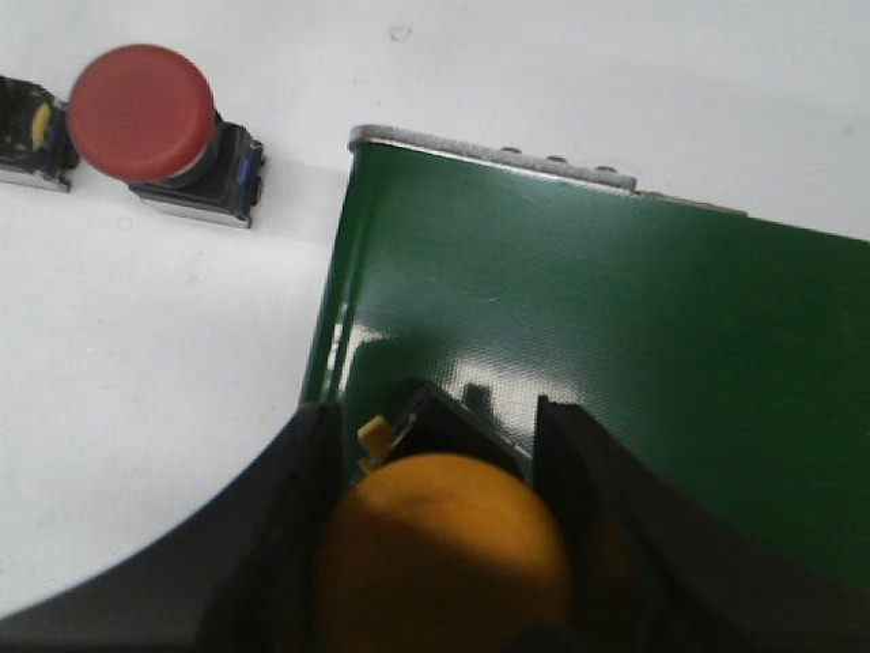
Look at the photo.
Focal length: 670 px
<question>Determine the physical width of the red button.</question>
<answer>3.7cm</answer>
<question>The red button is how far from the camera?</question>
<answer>17.9cm</answer>
